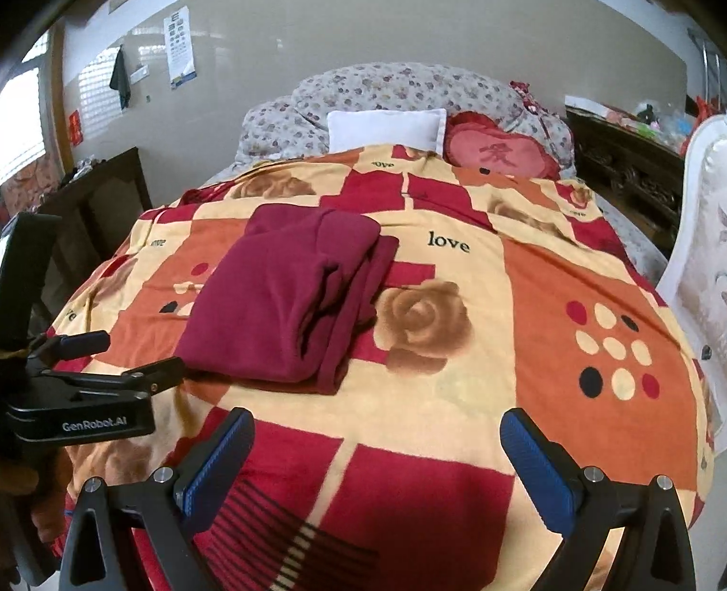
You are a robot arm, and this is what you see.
### For this image, is pixel 270,452 less than 38cm away from the camera?
Yes

### In terms of distance to the camera, which is greater: pixel 174,269 or pixel 478,387? Answer in a sentence.
Between pixel 478,387 and pixel 174,269, the one that lies farther from the camera is pixel 174,269.

### Tell me how far into the scene pixel 401,429 sits, measured from the camera. Measure in centimeters. Answer in a sentence.
Relative to the camera, pixel 401,429 sits at a depth of 20.4cm.

### Quick one: depth of pixel 405,165? Measure in centimeters. Answer in a sentence.
The distance between the lens and pixel 405,165 is 63.4cm.

### Could you estimate how far pixel 481,359 is from the camera? Measure in centimeters. Answer in a sentence.
Pixel 481,359 lies at roughly 25.4cm from the camera.

### In this picture, how far from the camera is pixel 271,312? Measure in centimeters. Answer in a sentence.
The estimated depth of pixel 271,312 from the camera is 26.4cm.

### How distant is pixel 271,312 from pixel 401,429? Measure in centimeters. Answer in a sentence.
Pixel 271,312 lies at a distance from pixel 401,429 of about 15.4cm.

